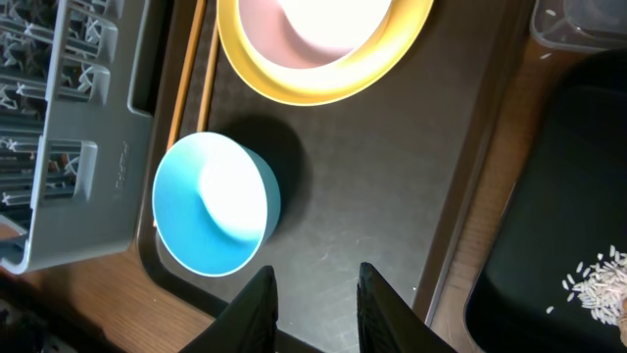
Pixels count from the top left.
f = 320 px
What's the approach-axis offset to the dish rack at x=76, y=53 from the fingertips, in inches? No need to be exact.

8

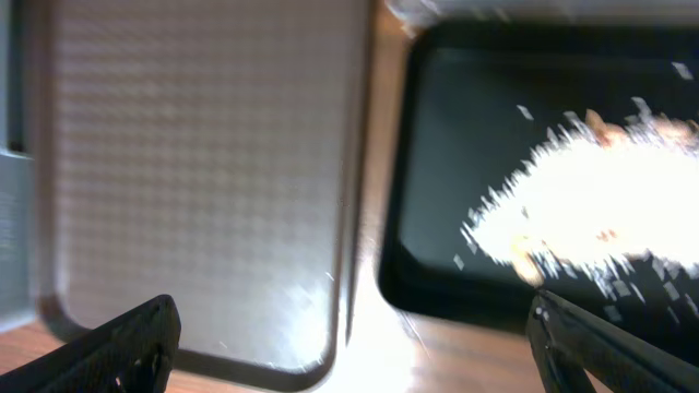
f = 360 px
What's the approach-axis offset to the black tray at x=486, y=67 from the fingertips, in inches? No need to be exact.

7

